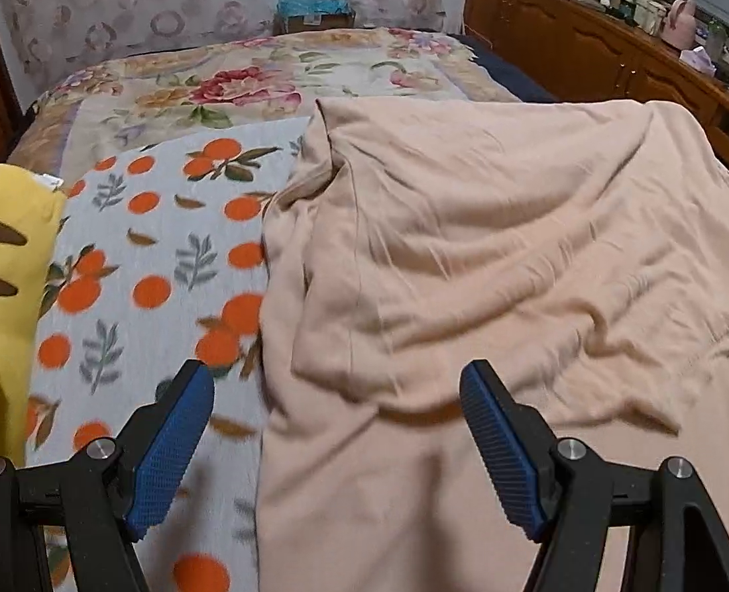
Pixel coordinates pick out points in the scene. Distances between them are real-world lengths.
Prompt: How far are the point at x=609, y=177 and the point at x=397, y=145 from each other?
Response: Estimated: 17 centimetres.

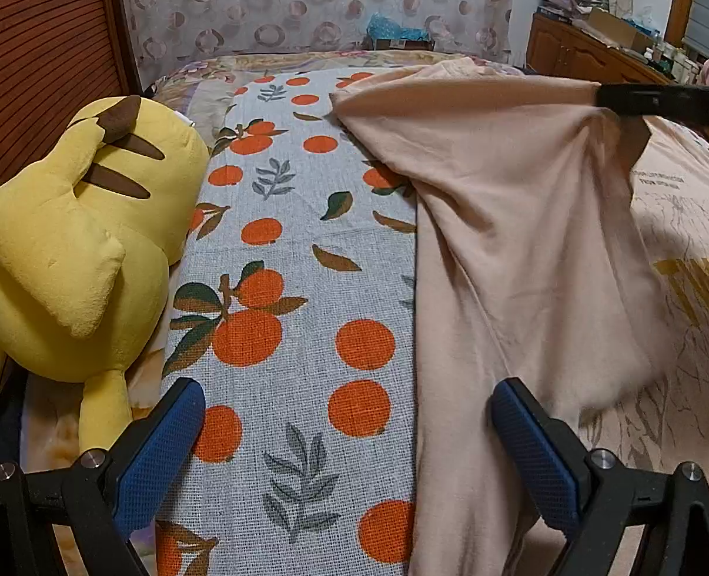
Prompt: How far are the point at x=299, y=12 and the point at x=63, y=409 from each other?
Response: Estimated: 188 centimetres.

